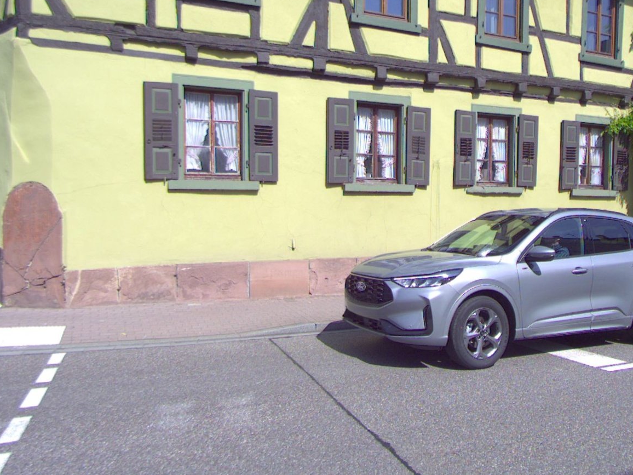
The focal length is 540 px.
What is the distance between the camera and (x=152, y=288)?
831 cm

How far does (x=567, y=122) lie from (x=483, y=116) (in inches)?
78.4

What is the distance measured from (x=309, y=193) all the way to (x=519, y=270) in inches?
173

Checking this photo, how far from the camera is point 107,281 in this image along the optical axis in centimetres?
805

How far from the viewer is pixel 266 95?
344 inches

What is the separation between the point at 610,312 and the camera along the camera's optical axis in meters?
6.01

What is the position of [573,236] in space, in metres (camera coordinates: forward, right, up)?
(6.27, 3.10, 0.01)

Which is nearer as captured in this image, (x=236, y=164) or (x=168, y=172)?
(x=168, y=172)

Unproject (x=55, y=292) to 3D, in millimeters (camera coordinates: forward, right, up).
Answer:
(7850, -3588, -726)

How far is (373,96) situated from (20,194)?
559cm

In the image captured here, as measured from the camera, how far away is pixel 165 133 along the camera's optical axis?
8228 mm

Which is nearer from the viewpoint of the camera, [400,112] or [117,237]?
[117,237]

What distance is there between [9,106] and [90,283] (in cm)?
256

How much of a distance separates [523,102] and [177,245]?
7.20 m

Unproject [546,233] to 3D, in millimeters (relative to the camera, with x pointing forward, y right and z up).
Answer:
(5809, 2574, 37)

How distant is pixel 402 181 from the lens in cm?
969

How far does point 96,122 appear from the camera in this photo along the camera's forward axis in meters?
7.89

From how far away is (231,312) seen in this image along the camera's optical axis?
7.85 metres

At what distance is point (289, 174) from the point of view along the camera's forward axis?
29.4 ft

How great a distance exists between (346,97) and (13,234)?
5.33 m

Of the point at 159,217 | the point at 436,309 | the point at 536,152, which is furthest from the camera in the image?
the point at 536,152

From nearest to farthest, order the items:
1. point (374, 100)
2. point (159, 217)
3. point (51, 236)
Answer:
point (51, 236)
point (159, 217)
point (374, 100)

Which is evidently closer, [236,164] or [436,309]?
[436,309]
